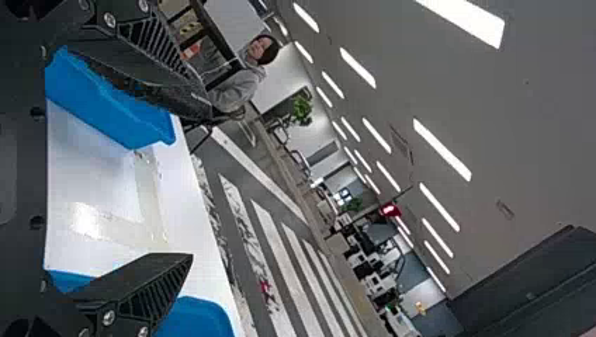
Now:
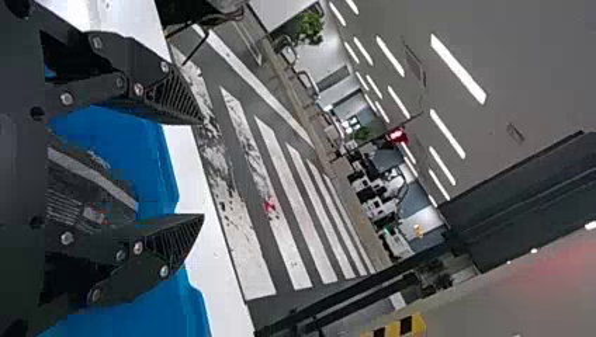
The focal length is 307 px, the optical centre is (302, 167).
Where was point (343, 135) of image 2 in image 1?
[336, 209]
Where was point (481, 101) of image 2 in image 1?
[467, 179]
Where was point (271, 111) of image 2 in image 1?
[266, 191]
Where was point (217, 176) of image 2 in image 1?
hidden
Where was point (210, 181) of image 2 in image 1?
hidden
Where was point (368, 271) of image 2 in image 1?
out of view
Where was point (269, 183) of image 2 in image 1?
[267, 271]
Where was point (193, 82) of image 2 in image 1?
[194, 173]
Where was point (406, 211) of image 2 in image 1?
[406, 285]
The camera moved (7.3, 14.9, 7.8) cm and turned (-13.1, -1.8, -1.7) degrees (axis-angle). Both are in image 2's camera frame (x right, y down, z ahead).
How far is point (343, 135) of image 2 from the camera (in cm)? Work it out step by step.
Match in image 1: (336, 209)
Lens distortion: small
Corrected for the turn = (336, 209) rotated by (13.1, 1.8, 1.7) degrees = (345, 140)
Shift in y = 140 - 135 = 5 px, too small to triangulate
Estimated depth ~ 756.4 cm
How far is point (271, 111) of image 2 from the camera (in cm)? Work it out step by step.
Match in image 1: (266, 191)
Lens distortion: small
Corrected for the turn = (266, 191) rotated by (13.1, 1.8, 1.7) degrees = (276, 119)
Shift in y = 119 - 111 = 8 px, too small to triangulate
Estimated depth ~ 507.7 cm
